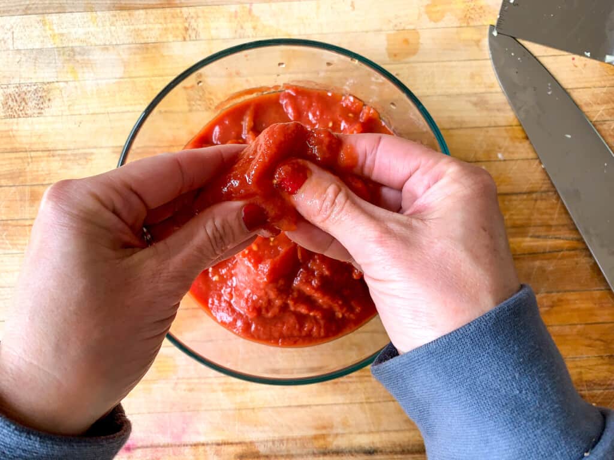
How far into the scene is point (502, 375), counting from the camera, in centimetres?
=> 28.0 centimetres
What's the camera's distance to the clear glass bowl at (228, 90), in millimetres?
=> 406 millimetres
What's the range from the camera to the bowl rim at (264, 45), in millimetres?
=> 380 millimetres
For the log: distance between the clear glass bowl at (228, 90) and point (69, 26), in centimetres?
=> 11.7 centimetres
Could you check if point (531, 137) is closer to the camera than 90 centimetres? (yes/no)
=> yes
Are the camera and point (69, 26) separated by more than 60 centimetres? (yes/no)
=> no
